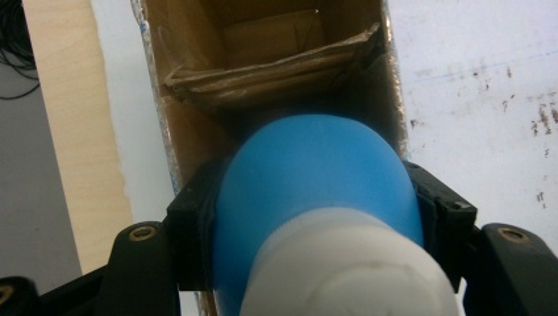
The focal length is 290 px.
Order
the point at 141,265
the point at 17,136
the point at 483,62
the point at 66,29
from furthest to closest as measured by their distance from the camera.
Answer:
the point at 17,136 → the point at 66,29 → the point at 483,62 → the point at 141,265

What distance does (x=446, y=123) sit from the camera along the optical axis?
0.28m

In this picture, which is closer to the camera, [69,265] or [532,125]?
[532,125]

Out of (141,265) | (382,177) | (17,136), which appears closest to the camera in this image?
(141,265)

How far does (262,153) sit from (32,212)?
1.36 metres

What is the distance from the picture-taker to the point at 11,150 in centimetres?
106.0

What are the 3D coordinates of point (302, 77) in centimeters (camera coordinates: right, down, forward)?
(1.3, -4.8, 16.9)

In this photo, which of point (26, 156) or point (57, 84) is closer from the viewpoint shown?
point (57, 84)

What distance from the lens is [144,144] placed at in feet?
1.01

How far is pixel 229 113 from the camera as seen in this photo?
234 mm

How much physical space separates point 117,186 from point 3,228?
1.17 m

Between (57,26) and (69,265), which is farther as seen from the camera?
(69,265)

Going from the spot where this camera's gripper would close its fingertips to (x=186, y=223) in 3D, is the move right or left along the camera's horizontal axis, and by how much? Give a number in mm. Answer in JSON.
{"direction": "left", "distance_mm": 34}

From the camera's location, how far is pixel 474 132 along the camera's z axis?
28.2 cm

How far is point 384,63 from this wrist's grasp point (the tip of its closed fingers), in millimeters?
60

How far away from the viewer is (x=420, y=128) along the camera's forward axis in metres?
0.28

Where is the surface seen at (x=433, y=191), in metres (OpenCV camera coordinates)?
(0.047, 0.010, 0.086)

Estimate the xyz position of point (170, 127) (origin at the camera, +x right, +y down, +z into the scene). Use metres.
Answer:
(-0.050, -0.014, 0.131)

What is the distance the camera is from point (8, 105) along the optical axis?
1.05m

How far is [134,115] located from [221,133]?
157mm

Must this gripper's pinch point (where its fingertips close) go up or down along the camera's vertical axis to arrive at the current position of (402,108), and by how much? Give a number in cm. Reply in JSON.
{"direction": "up", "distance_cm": 2.8}

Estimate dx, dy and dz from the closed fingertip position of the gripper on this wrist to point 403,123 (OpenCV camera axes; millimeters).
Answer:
(43, -22, 8)

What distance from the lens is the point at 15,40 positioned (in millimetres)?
1010

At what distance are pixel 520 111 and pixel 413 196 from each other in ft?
0.92

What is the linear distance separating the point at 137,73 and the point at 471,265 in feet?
1.07

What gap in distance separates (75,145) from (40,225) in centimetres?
103.0

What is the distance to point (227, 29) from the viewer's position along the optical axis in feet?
0.94
